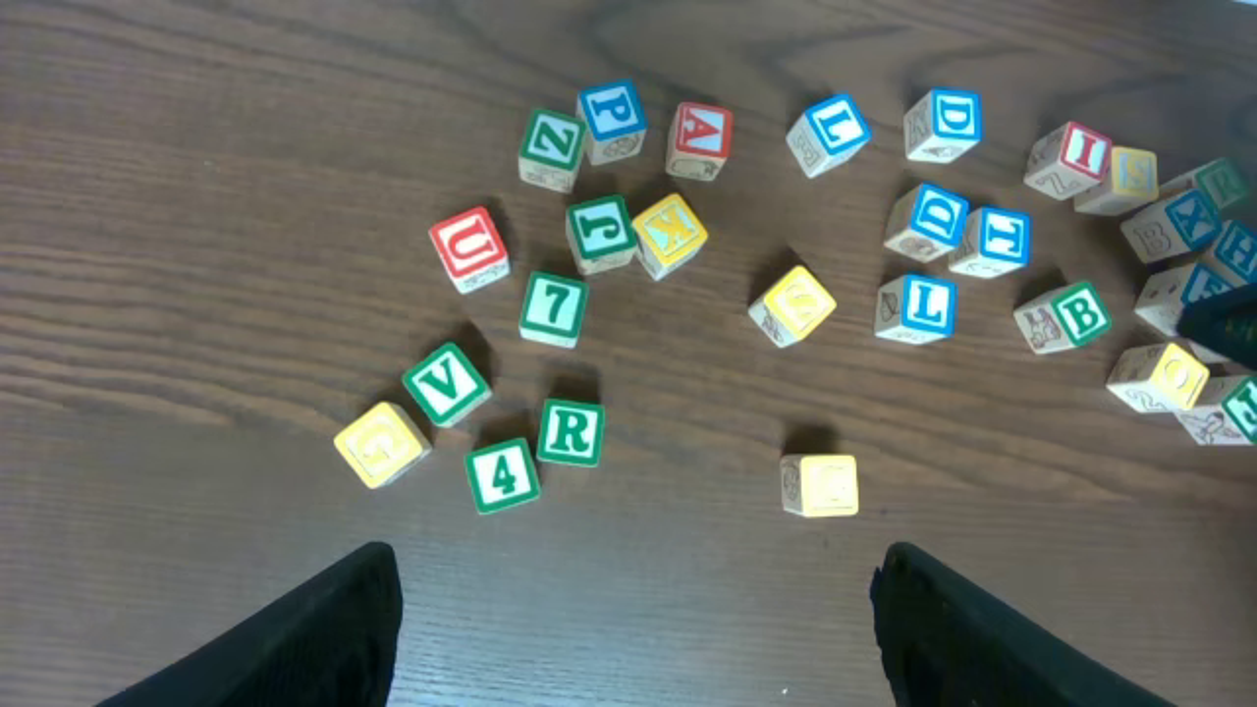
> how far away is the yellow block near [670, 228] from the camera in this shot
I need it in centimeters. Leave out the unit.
33.2
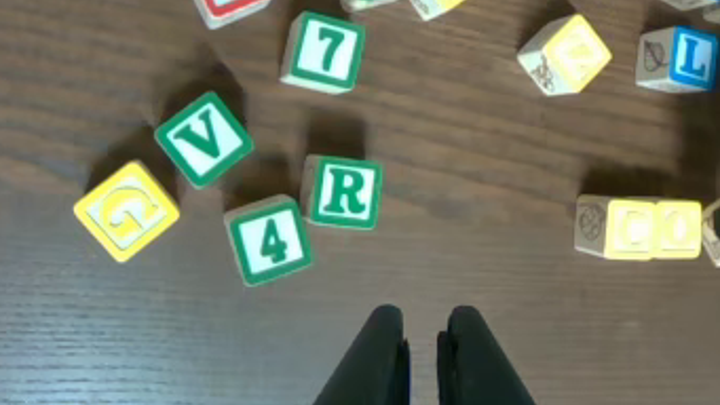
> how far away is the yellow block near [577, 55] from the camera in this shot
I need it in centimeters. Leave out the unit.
34.8
